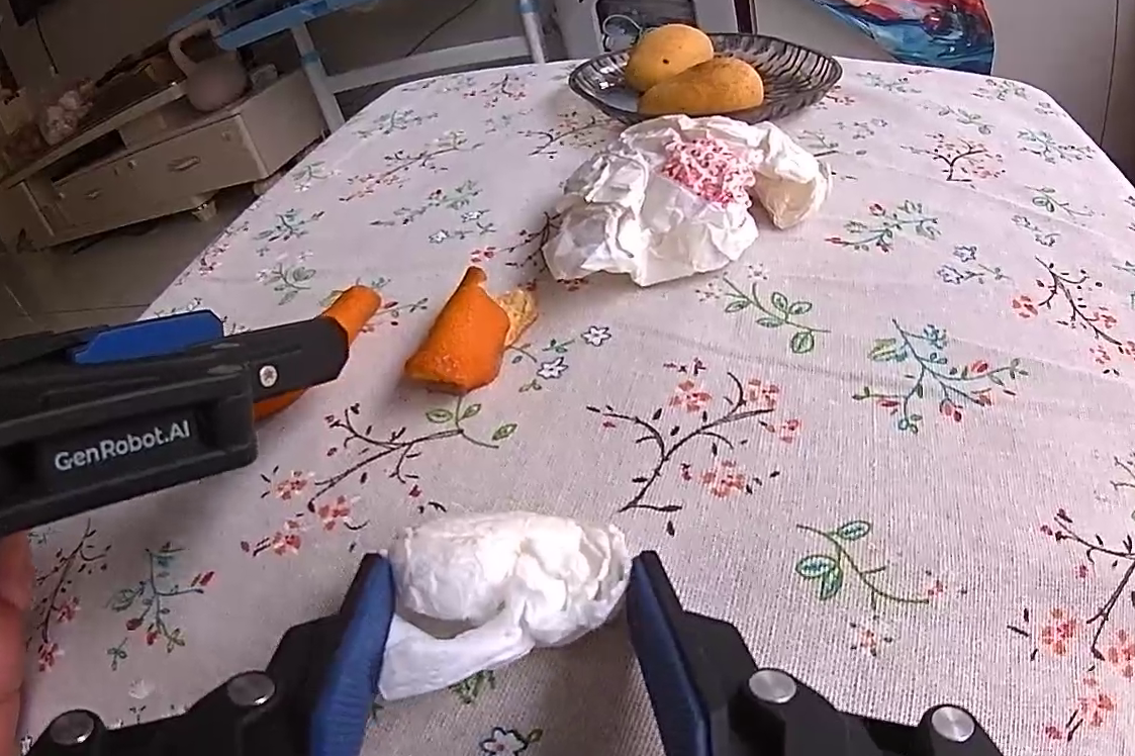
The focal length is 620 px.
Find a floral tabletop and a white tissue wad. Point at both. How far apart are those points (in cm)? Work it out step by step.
Floral tabletop: pixel (967, 449), depth ~ 12.3 cm
White tissue wad: pixel (512, 570), depth ~ 11.3 cm
Gap in the image plane ~ 11.4 cm
Depth gap = 12.3 - 11.3 = 1.0 cm
Total distance = sqrt(gap in the image plane**2 + depth gap**2) = sqrt(11.4**2 + 1.0**2) = 11.4 cm
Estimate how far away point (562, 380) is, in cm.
17.5
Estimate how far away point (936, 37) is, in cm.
73.9
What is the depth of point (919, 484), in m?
0.121
